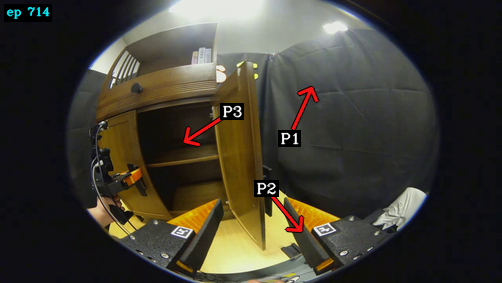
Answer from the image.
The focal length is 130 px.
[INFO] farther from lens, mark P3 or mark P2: mark P3
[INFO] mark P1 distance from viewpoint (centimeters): 71.1
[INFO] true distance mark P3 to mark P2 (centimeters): 69.7
